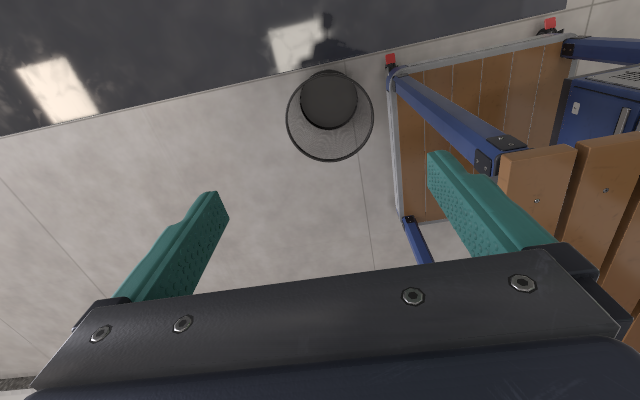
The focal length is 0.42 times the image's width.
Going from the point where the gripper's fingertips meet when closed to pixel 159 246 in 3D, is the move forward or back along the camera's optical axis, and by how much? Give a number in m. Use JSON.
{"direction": "back", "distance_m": 0.036}

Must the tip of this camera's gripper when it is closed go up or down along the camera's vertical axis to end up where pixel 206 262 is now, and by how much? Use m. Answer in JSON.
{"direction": "down", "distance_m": 0.036}

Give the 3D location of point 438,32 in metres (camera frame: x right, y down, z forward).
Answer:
(0.128, -0.181, 0.306)

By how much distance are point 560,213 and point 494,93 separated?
0.712 m

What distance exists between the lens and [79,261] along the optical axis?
1.541m

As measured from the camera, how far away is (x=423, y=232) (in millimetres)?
1395

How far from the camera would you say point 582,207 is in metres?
0.320

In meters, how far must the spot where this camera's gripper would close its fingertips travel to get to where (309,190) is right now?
1.131

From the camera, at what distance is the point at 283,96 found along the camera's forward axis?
107.0cm

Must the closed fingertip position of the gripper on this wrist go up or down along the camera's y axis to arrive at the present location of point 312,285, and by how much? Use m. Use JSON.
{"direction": "down", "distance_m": 0.026}

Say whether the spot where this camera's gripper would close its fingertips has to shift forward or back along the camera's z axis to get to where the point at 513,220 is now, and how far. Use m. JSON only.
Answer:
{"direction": "back", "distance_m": 0.066}

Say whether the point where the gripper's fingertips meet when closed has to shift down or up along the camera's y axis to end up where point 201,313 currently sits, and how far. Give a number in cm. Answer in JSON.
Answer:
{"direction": "down", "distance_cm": 3.2}

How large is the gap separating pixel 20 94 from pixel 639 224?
759 millimetres

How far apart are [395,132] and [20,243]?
1.950 meters

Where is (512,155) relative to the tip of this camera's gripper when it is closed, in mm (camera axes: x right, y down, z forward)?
(205, -41, 149)

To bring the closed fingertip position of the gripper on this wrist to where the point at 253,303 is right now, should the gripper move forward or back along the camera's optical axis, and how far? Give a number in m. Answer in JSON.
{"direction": "back", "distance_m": 0.088}

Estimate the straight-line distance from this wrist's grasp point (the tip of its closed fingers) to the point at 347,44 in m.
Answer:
0.233

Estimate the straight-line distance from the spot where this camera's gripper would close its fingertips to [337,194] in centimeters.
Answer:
114.0

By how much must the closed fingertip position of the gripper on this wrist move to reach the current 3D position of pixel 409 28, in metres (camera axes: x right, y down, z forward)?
(0.096, -0.178, 0.152)

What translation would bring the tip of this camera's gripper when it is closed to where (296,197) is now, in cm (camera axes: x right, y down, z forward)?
(-10.9, -0.5, 115.0)
